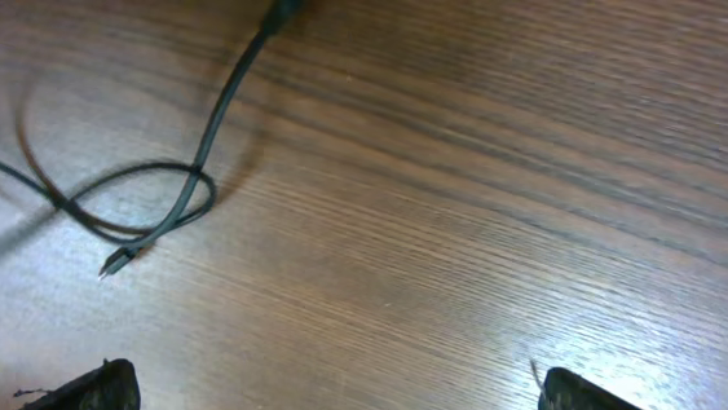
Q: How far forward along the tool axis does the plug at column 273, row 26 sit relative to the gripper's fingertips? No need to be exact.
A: 4 inches.
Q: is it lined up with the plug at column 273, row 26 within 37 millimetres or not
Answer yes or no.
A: No.
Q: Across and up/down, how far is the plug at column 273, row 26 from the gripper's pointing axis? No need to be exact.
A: Left 1 inch and up 3 inches.
